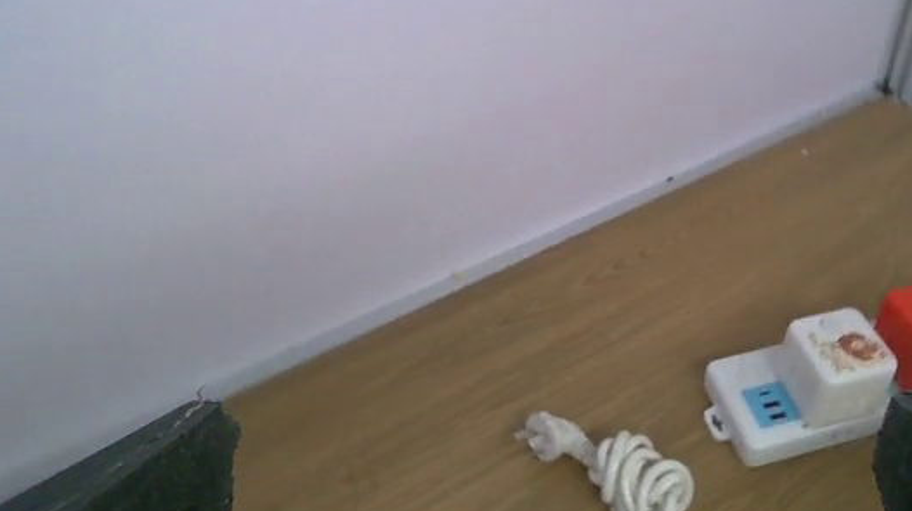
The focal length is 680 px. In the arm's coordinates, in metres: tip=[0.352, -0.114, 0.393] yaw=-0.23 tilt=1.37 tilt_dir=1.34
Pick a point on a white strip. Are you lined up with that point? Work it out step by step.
White strip: pixel (768, 407)
Spot straight below the gripper: below the image
Gap right in the image ≈ 0.148 m
Gap up in the image ≈ 0.247 m
Image right, in the arm's axes = (cos(yaw), sin(yaw)) = (cos(-0.23), sin(-0.23)) = (0.974, -0.228)
Image up, in the arm's axes = (-sin(yaw), cos(yaw)) = (0.228, 0.974)
Move = gap right · image right + gap up · image up = 0.148 · (0.974, -0.228) + 0.247 · (0.228, 0.974) = (0.200, 0.207) m
New position = tip + move = (0.352, -0.114) + (0.200, 0.207) = (0.552, 0.093) m
Length of the move = √(0.200² + 0.207²) = 0.288 m
Lined up (within 0.02 m)? 0.288 ≥ 0.02, so no
